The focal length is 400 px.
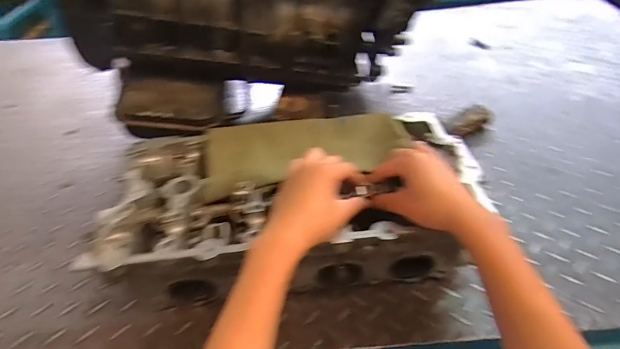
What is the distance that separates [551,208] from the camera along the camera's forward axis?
0.618 meters

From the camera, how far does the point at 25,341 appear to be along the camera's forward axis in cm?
49.4

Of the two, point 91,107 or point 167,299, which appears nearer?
point 167,299

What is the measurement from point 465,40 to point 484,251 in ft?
3.073

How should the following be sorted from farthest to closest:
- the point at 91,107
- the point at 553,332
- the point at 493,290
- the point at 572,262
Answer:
the point at 91,107 → the point at 572,262 → the point at 493,290 → the point at 553,332

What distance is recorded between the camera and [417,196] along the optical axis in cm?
40.5

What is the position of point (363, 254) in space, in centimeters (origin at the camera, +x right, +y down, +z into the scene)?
(6.0, 9.0, 45.2)

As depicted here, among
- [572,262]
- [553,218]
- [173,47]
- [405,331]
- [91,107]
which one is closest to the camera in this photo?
[405,331]

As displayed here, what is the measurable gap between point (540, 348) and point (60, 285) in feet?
1.904

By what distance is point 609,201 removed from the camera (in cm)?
61.8

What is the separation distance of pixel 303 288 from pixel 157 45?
53.4 centimetres

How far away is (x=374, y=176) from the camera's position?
0.456 metres

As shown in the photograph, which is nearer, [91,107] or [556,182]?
[556,182]

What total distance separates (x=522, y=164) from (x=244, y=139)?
18.94 inches

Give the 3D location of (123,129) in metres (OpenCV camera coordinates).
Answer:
(-0.364, -0.088, 0.785)

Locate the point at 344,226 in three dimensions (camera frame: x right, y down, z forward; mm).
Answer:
(37, 56, 429)

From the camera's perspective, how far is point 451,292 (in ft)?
1.703

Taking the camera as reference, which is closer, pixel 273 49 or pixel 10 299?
pixel 10 299

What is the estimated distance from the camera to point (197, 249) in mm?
421

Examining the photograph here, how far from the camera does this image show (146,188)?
1.666 feet

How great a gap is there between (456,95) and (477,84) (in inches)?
4.17

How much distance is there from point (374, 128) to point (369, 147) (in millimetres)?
37

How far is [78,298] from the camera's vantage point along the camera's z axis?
540 millimetres
